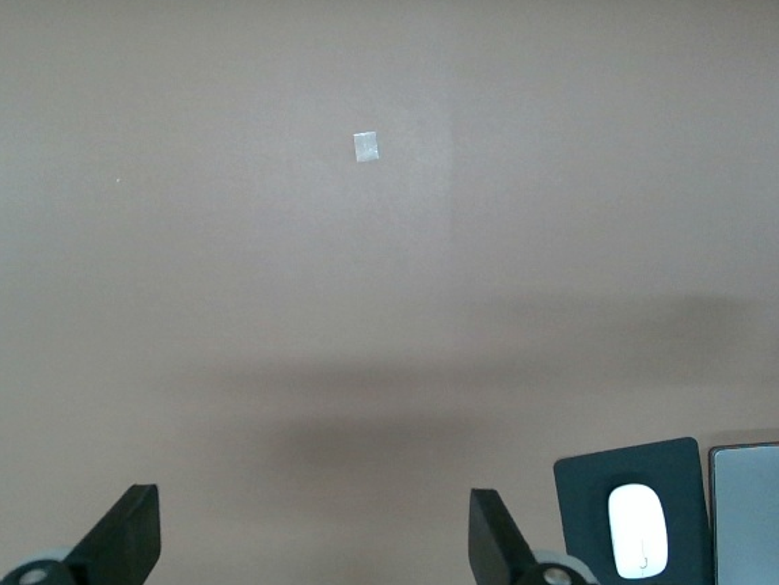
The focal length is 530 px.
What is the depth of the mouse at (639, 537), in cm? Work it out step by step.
Real size ≈ 11.1 cm
Opposite edges: (632, 483), (644, 577)
Size in pixels = √((644 − 632)² + (577 − 483)²) = 95 px
Depth = focal length × real size / size in pixels = 530 × 11.1 / 95 = 61.9 cm
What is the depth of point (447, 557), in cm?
61.8
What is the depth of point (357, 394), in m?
0.601
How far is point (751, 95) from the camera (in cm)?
54.2
